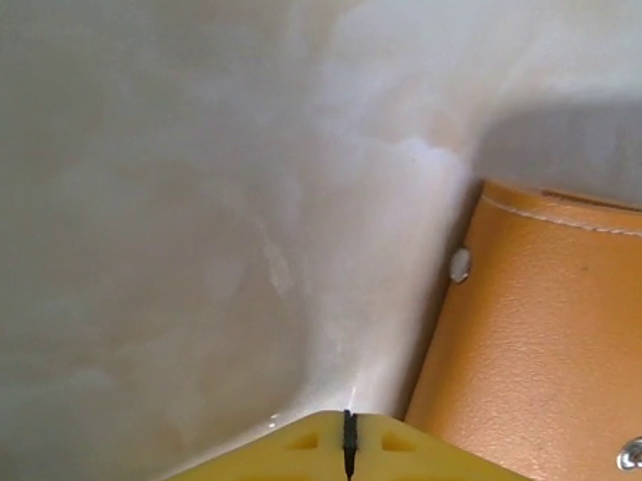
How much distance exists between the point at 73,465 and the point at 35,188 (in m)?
0.041

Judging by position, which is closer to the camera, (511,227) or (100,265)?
(100,265)

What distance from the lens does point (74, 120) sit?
6.1 cm

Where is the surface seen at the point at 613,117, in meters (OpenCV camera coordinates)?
(0.062, -0.026, 0.116)

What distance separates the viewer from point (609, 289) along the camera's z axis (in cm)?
10.0

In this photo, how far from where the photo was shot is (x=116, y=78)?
6.2 cm

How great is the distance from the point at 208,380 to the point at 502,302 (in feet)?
0.164

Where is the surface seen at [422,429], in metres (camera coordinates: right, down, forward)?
(0.019, 0.036, 0.108)

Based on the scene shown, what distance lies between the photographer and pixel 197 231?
2.95 inches

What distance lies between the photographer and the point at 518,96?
97 mm

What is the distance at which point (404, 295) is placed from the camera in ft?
0.337

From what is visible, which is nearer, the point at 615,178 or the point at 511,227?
the point at 511,227

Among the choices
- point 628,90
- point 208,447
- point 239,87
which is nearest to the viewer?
point 239,87

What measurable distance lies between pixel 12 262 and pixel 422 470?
0.179 ft

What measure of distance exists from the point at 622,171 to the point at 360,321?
0.243 feet

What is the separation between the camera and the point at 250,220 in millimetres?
79

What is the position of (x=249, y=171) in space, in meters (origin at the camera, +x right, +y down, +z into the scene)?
(-0.009, -0.009, 0.075)

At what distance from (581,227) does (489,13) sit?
0.125 feet

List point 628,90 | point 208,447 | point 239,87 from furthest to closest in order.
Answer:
point 628,90 > point 208,447 > point 239,87

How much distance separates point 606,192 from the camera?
12.7 cm

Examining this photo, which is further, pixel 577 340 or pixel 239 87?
pixel 577 340

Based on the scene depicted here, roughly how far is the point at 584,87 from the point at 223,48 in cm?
7.4

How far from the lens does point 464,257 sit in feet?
0.332
